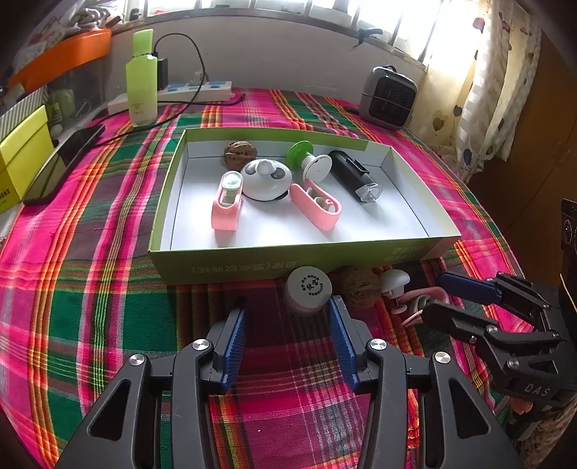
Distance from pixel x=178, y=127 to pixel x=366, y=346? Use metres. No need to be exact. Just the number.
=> 0.32
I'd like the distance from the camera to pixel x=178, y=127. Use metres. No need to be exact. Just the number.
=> 0.24
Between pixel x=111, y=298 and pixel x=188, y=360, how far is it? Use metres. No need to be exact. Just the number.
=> 0.09
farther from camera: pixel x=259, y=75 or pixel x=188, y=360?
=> pixel x=259, y=75
